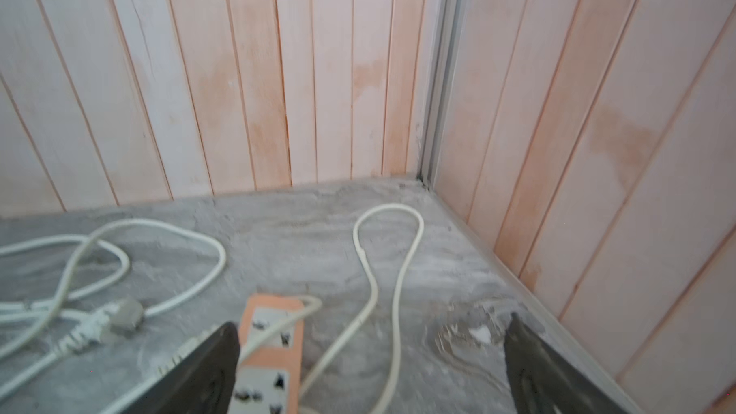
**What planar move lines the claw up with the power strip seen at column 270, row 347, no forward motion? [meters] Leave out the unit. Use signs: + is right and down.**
-0.077, 0.101

